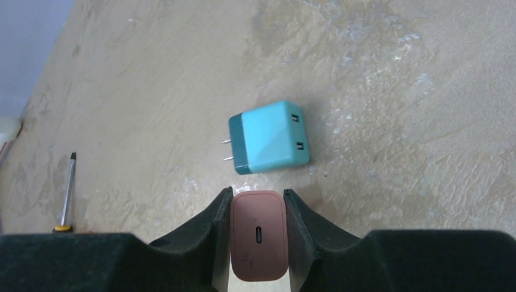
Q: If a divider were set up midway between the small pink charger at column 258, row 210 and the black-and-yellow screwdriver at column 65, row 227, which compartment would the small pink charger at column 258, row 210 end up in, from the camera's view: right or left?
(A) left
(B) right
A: B
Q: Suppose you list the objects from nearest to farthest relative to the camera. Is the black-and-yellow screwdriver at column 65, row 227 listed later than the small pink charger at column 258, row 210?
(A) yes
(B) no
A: A
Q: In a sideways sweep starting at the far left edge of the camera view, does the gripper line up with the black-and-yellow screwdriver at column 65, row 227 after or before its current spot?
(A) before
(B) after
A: A
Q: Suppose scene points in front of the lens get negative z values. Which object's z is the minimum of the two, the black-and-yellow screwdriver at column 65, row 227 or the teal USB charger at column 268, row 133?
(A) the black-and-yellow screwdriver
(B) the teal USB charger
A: A
